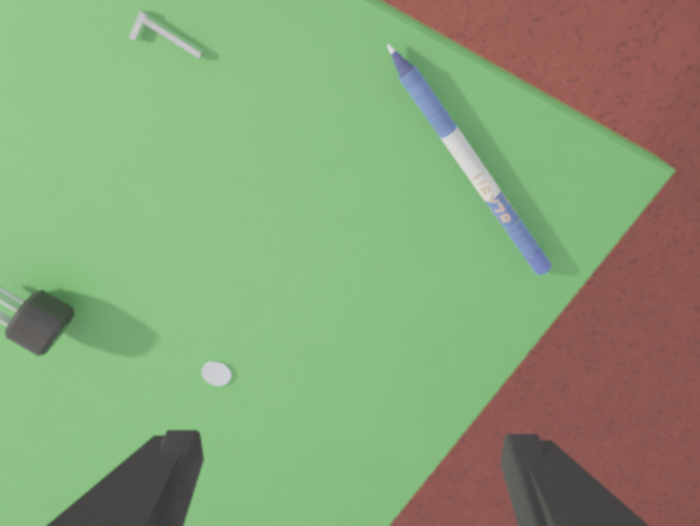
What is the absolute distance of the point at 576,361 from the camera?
1391 millimetres

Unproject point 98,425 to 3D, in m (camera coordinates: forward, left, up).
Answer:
(0.404, 0.171, -0.110)

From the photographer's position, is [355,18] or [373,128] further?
[373,128]

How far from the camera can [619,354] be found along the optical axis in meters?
1.376

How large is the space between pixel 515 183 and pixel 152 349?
0.782 feet

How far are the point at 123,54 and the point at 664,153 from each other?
1134 mm

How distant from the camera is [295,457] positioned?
40.9cm

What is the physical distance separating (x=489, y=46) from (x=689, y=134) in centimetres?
42.7

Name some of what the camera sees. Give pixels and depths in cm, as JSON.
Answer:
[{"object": "charger", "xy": [30, 319], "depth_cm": 33.3}, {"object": "pen", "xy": [469, 162], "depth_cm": 29.8}, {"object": "hex key", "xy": [163, 31], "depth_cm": 28.3}, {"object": "coin", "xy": [217, 373], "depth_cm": 37.6}]

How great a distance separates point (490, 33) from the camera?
1.079m

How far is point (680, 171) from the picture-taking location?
1.175m

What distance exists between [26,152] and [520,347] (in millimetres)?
298

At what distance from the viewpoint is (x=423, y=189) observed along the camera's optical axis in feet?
1.037

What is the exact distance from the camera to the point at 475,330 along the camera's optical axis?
13.95 inches

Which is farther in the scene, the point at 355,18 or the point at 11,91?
the point at 11,91

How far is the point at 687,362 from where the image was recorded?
54.23 inches

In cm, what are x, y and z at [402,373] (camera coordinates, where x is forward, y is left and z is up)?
(37.2, -3.3, -6.9)
